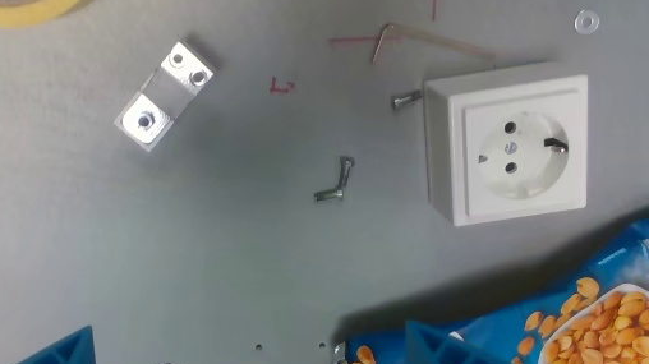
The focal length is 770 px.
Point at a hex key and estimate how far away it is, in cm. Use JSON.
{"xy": [430, 36], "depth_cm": 37.0}
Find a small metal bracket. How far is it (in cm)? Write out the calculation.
Location: (164, 96)
Edges: (130, 137), (198, 55)
Span in the image = sqrt((198 - 130)**2 + (137 - 55)**2) = 107 px
Physical span ~ 5.2 cm
Depth = focal length * physical span / span in the image = 770 * 5.2 / 107 = 37.4 cm
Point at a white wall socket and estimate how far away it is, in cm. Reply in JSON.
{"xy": [508, 147], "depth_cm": 36.1}
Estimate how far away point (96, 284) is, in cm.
41.6
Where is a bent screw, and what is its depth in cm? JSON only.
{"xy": [345, 173], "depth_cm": 39.2}
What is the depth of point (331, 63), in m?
0.374
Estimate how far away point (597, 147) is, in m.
0.389
